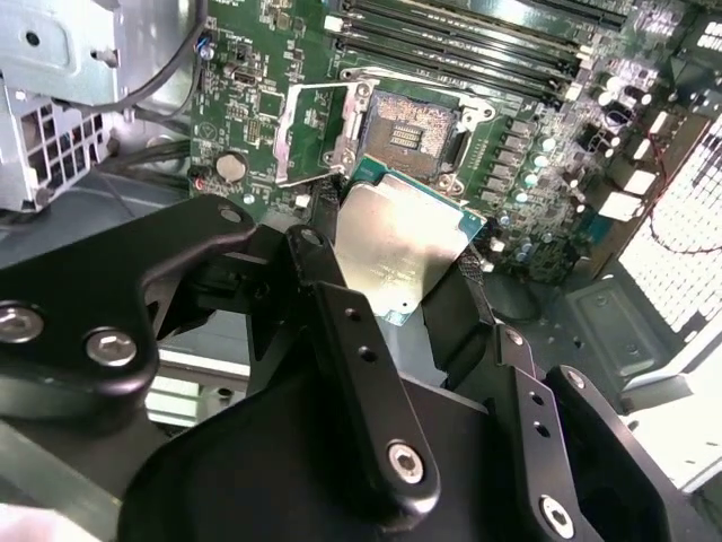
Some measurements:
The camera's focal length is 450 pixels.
**Range to the cpu cover at (302, 132)?**
30.3cm

**the depth at point (533, 422)?**
8.6cm

**I'd like the distance from the camera to point (147, 361).**
6.3cm

**Which object lies further away from the lens, point (468, 156) or point (324, 464)?**
point (468, 156)

**Please compute the straight-line distance between the cpu cover at (302, 132) and point (324, 464).**
26.9cm

